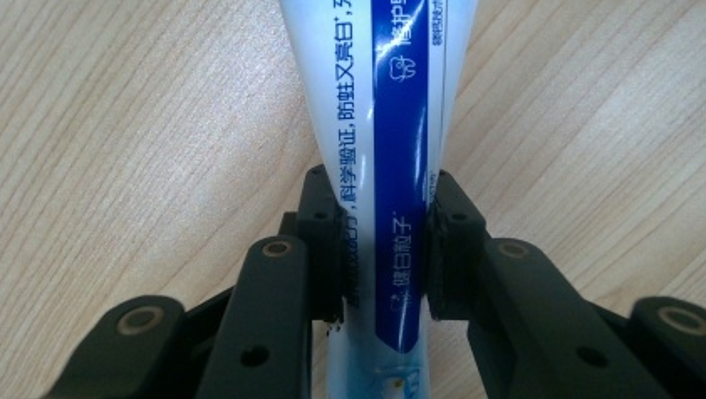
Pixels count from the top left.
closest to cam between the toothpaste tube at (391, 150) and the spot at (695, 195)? toothpaste tube at (391, 150)
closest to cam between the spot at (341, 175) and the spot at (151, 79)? spot at (341, 175)
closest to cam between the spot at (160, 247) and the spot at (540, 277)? spot at (540, 277)
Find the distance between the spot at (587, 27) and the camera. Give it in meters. 0.110
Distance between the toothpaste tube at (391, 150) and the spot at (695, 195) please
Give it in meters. 0.121
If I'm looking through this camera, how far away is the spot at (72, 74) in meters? 0.107
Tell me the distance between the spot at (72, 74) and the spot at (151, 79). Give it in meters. 0.023
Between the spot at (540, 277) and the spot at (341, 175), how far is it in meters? 0.044
